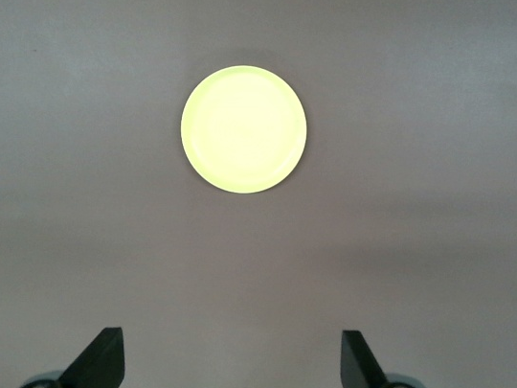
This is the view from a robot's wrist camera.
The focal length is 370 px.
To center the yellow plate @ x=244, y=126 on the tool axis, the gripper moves 1.0 centimeters left and 13.0 centimeters up.
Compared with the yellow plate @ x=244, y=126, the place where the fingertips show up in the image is lower.
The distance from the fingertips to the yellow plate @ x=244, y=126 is 43.4 centimeters.
